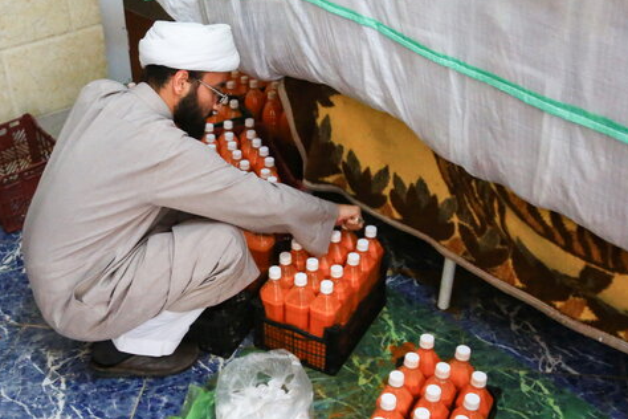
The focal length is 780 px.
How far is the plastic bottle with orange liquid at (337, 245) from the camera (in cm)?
255.7
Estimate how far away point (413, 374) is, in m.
2.176
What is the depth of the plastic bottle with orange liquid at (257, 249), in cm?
264.5
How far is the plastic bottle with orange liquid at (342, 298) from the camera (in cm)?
243.4
